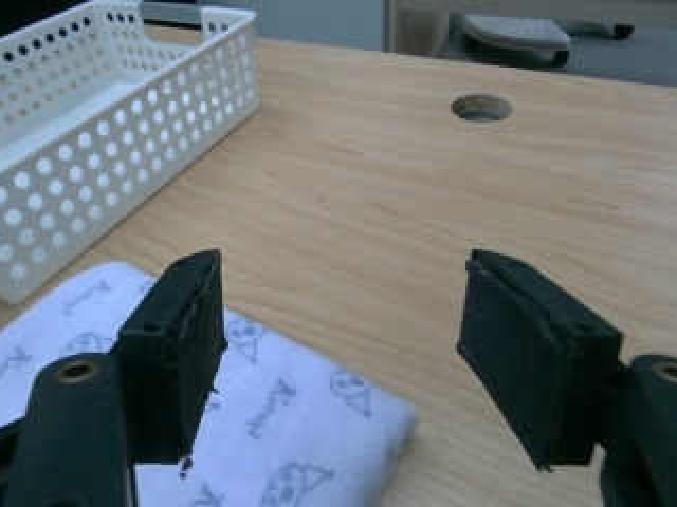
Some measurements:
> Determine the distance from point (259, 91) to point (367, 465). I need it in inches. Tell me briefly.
approx 15.0 inches
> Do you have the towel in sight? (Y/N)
Y
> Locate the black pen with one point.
This image doesn't seem to have a black pen in it.
